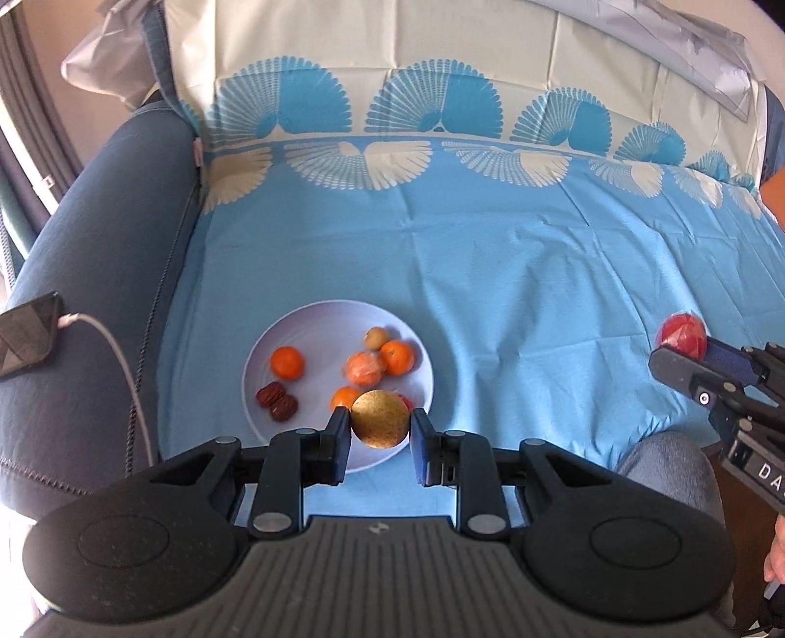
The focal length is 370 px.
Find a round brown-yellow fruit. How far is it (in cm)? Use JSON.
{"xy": [380, 412], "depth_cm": 14.2}
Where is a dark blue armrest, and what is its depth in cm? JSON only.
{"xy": [113, 247], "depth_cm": 32.7}
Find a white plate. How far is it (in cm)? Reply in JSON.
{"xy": [328, 331], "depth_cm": 40.9}
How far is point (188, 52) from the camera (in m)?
0.43
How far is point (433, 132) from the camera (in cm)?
62.0
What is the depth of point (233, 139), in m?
0.55
